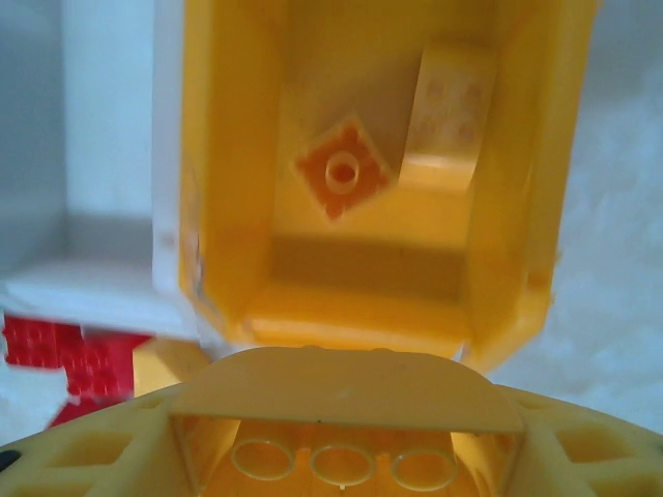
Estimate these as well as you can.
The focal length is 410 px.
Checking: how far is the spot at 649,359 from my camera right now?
That's 19.9 cm.
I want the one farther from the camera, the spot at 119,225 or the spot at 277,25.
Looks like the spot at 119,225.
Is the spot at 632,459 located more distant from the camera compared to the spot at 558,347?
No.
